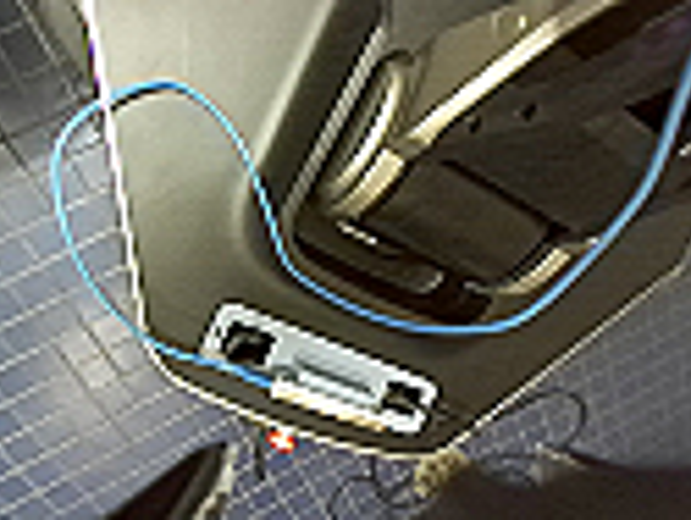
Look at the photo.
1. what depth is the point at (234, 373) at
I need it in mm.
About 387 millimeters.
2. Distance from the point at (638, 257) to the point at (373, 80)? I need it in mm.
About 354 millimeters.
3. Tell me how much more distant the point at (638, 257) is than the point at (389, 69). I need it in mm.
About 192 millimeters.
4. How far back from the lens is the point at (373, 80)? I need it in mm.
About 355 millimeters.
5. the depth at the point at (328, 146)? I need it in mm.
About 359 millimeters.
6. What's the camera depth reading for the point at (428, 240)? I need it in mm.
About 364 millimeters.
